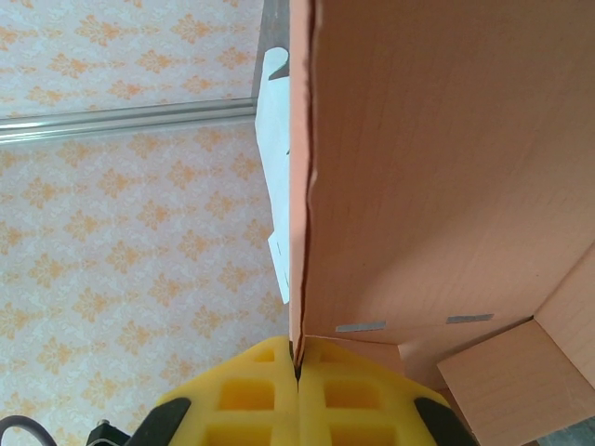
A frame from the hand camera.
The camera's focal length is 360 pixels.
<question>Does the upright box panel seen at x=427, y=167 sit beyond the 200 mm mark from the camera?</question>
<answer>No.</answer>
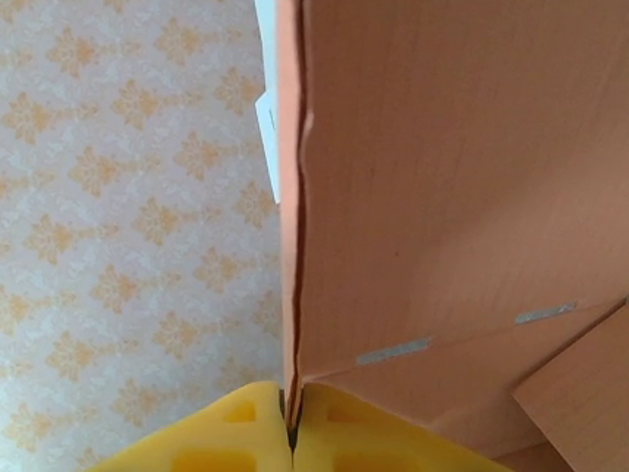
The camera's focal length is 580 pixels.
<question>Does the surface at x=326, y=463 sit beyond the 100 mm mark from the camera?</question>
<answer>No.</answer>
